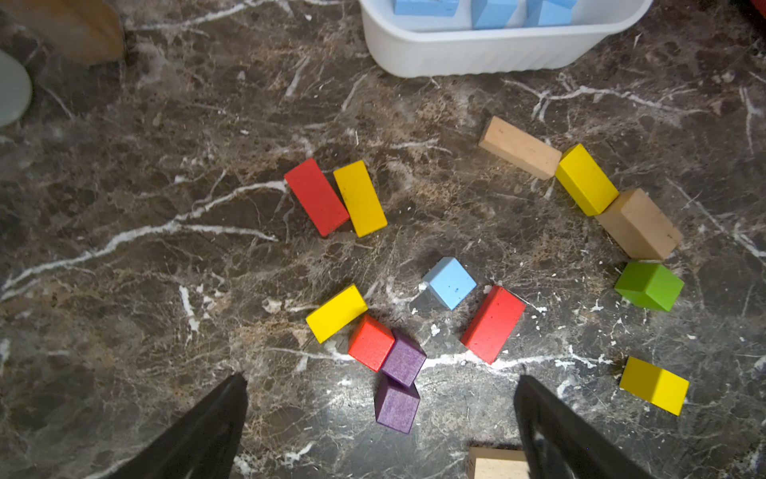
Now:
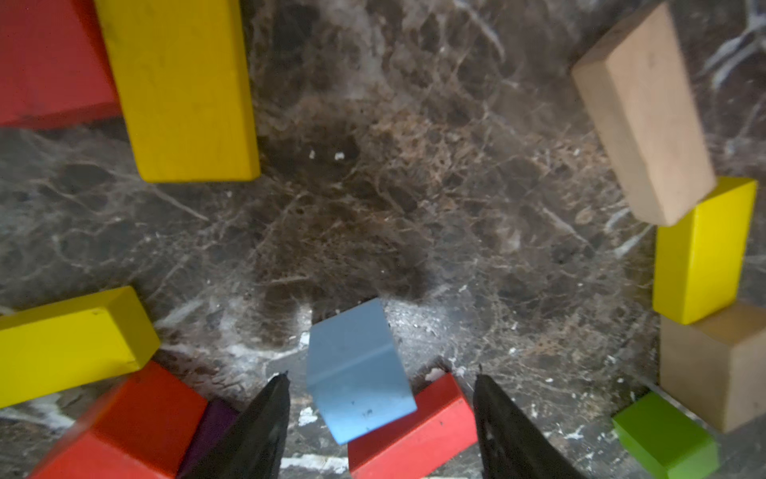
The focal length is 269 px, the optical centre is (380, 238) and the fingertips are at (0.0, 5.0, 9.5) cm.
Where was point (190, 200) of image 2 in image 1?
[366, 243]
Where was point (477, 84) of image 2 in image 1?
[446, 165]
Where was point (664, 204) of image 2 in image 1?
[543, 169]
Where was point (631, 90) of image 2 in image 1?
[499, 141]
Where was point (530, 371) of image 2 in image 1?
[538, 272]
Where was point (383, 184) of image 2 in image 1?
[428, 211]
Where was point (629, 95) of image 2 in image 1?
[499, 143]
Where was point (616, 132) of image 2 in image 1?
[506, 155]
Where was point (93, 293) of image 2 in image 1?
[343, 289]
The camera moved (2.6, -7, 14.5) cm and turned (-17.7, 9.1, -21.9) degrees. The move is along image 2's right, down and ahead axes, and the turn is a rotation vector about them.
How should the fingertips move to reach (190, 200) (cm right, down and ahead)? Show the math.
Same point in image 1: (366, 243)
Lens distortion: small
With the camera's turn undone = (366, 243) rotated by (17.7, -9.1, 21.9) degrees = (337, 144)
Parallax in x = 337 - 190 = 147 px
Pixels from centre = 337 - 380 = -43 px
Depth = (focal length * move right - pixels from centre * move ahead) / parallax = (269 * 2.6 - (-43) * 14.5) / 147 = (699.4 - (-623.5)) / 147 = 1322.9 / 147 = 9.0 cm
Right of the camera = (x - centre x) * depth / focal length = (190 - 380) * 9.0 / 269 = -6.4 cm
Down from the camera = (y - centre y) * depth / focal length = (200 - 238) * 9.0 / 269 = -1.3 cm
From the fingertips = (right, down, depth) - fingertips = (-6.4, -1.3, 9.0) - (0.0, 5.0, 9.5) = (-6.4, -6.3, -0.5) cm
Would the fingertips close on that exact spot? no
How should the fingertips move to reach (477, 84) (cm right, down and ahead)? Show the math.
Same point in image 1: (446, 165)
Lens distortion: small, but non-square pixels can throw off triangulation
Estimated depth: about 9.5 cm
Right of the camera: about 3.4 cm
Down from the camera: about -5.1 cm
From the fingertips = (right, down, depth) - fingertips = (3.4, -5.1, 9.5) - (0.0, 5.0, 9.5) = (3.4, -10.1, 0.0) cm
Would the fingertips close on that exact spot? no
